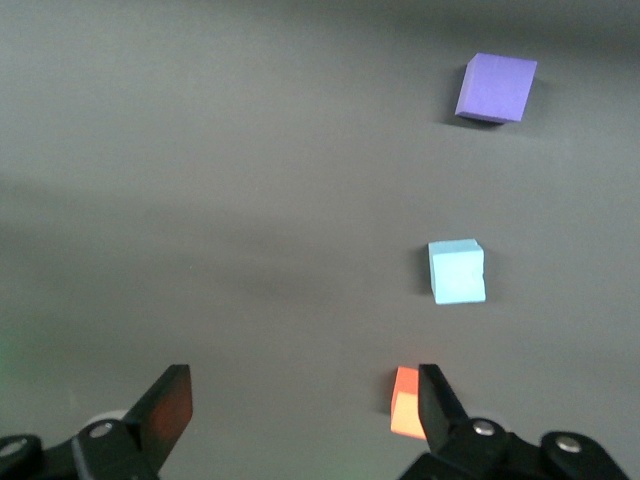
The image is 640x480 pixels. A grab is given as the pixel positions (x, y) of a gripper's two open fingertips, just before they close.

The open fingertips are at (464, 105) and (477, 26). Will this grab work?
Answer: No

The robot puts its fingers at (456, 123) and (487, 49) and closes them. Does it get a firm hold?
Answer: Yes

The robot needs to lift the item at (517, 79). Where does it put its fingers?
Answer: [[454, 84], [529, 97]]

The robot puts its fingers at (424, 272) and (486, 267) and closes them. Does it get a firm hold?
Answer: Yes

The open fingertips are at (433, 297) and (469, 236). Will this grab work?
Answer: Yes

